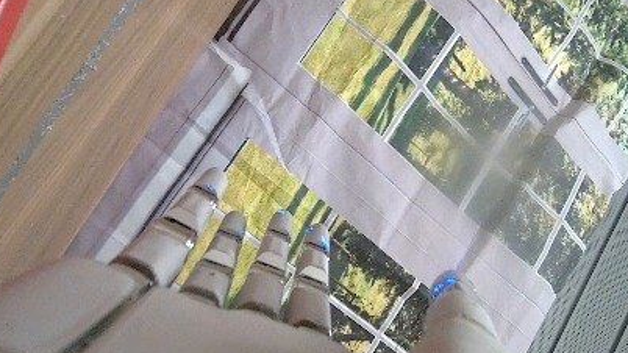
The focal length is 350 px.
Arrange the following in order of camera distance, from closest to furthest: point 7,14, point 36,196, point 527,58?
1. point 7,14
2. point 36,196
3. point 527,58

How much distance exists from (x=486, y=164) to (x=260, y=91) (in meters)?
0.444

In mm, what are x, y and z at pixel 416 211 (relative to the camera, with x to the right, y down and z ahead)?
(188, 63, 643)

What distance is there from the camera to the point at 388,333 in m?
0.621

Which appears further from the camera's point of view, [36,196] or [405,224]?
[405,224]

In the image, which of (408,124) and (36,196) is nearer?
(36,196)

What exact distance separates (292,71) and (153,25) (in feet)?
0.877

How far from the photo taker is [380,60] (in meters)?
0.645

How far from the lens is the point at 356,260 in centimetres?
62.0

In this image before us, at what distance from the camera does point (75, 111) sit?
1.104ft

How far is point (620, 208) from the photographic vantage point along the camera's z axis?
145.1 cm

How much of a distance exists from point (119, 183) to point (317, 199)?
317mm

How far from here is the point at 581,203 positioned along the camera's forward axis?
72.4 cm

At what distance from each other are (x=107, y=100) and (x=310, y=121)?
314 millimetres

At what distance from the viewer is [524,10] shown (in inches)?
28.51

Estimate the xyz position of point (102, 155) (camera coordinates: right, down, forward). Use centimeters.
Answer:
(-26.7, -2.2, 44.6)

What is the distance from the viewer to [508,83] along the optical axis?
70.9 centimetres

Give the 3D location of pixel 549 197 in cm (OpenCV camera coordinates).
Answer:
(46.8, 4.2, 70.4)

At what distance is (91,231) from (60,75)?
0.313 m

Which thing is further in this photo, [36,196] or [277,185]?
[277,185]

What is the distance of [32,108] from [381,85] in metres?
0.508

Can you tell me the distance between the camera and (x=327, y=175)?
2.024ft

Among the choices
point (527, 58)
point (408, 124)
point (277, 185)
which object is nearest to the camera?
point (277, 185)
